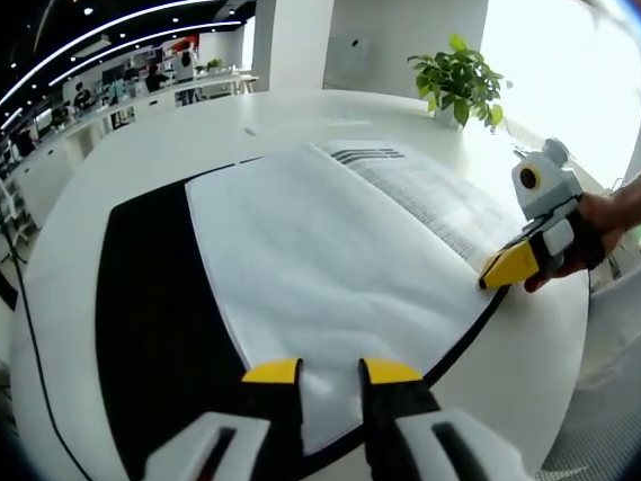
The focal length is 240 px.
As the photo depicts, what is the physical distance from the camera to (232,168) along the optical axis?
281mm

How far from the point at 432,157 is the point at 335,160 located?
0.717 feet

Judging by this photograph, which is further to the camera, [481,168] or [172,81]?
[172,81]

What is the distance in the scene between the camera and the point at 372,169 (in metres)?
0.281

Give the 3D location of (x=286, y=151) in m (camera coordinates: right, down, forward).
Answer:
(-0.048, -0.125, 0.315)

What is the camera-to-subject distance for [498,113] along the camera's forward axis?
0.618 meters

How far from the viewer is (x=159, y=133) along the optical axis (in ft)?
1.441

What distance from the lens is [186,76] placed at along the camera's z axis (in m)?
2.946

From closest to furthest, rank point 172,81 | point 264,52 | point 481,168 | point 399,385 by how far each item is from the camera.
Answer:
point 399,385 < point 481,168 < point 264,52 < point 172,81

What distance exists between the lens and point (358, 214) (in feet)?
0.711

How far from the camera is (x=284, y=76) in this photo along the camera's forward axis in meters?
2.258

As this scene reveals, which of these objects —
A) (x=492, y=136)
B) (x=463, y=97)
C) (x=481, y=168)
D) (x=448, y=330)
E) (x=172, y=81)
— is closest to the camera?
(x=448, y=330)

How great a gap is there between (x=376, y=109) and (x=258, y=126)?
44.3 cm

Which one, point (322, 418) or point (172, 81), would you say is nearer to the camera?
point (322, 418)

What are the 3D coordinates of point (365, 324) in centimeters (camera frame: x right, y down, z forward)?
(2.8, 5.2, 13.9)

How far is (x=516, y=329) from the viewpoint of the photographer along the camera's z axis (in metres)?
0.138

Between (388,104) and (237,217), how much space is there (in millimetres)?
891

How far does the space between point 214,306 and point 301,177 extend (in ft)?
0.569

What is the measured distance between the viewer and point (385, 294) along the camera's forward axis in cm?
15.5

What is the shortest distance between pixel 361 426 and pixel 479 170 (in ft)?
1.592

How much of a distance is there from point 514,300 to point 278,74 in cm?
291.4

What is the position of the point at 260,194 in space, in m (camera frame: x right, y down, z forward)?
(-0.062, -0.048, 0.238)

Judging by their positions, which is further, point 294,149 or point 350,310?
point 294,149
